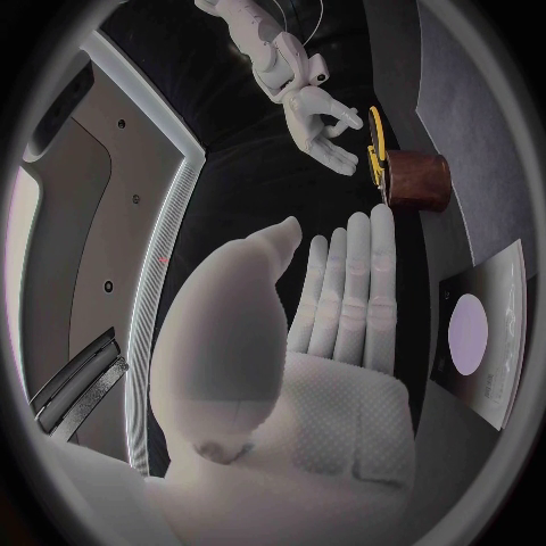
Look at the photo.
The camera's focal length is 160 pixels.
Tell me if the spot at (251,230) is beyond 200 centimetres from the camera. No
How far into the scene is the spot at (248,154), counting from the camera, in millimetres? 1107 millimetres
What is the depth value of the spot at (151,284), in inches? 42.8 inches
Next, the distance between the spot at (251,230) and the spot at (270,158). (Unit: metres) 0.471 metres
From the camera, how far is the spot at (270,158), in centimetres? 97.7 centimetres
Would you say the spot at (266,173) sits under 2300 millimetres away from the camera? Yes
